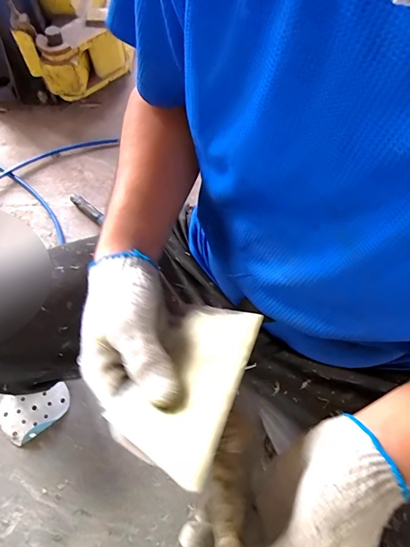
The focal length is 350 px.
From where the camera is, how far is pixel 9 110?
1060 mm

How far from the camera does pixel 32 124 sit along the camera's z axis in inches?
40.40

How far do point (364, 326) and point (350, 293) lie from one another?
3.5 centimetres

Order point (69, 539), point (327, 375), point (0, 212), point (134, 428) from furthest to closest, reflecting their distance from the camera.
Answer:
point (0, 212), point (69, 539), point (327, 375), point (134, 428)

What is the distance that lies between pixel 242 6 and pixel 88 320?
0.222 m

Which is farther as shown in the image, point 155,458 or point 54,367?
point 54,367

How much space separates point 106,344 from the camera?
9.78 inches

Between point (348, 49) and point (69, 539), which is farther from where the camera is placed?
point (69, 539)

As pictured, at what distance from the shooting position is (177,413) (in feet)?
0.720

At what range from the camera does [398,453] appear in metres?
0.233

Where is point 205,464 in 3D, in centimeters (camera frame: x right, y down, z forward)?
(0.0, 10.6, 19.3)

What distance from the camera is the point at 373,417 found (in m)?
0.258

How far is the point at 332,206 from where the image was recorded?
0.224 meters

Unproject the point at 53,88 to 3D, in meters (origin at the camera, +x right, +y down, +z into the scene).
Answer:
(-0.414, -0.508, 0.952)

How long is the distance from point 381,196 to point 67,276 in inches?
13.19

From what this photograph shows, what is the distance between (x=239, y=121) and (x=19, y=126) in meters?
1.033

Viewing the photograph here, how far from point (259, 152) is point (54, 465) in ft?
2.439

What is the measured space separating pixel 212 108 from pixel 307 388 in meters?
0.307

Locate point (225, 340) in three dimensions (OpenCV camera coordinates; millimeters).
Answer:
(16, 52, 269)

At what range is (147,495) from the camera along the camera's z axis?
2.238 feet

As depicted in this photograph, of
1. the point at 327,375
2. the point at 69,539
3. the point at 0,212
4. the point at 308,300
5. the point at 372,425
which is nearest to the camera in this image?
the point at 372,425

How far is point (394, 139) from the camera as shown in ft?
0.566

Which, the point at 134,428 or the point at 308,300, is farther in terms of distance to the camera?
the point at 308,300
